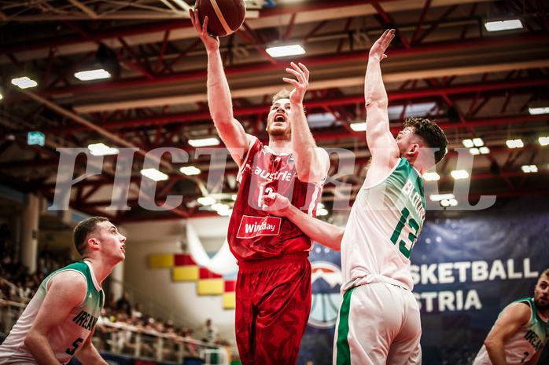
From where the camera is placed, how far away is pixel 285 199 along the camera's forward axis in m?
3.90

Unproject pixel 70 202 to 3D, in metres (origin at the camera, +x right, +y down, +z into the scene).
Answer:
(-8.20, 0.82, 23.20)

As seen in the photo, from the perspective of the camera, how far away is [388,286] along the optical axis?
10.9ft

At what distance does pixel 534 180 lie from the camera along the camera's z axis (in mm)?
20672

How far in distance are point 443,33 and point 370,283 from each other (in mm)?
11720

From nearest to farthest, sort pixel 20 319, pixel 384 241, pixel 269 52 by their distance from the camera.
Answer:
pixel 384 241 < pixel 20 319 < pixel 269 52

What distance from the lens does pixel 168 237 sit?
84.7 feet

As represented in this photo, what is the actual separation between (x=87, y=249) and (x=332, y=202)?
19188 millimetres

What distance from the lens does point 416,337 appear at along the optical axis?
3459 mm

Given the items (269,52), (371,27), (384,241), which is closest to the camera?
(384,241)

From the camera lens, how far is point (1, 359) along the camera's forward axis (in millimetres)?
3920

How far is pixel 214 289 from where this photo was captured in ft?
80.8

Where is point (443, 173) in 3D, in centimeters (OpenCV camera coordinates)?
(604, -31, 2067)

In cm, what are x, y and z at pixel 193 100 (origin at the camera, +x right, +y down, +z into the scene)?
(-197, -202, 1412)

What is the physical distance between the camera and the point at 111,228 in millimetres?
4602

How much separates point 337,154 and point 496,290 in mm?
6931

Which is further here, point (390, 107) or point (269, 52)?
point (390, 107)

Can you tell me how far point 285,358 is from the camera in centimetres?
375

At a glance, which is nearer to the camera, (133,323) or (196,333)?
(133,323)

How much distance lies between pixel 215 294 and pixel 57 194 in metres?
7.74

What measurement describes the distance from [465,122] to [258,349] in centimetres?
1310

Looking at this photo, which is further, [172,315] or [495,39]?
[172,315]

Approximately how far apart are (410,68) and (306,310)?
9766 millimetres
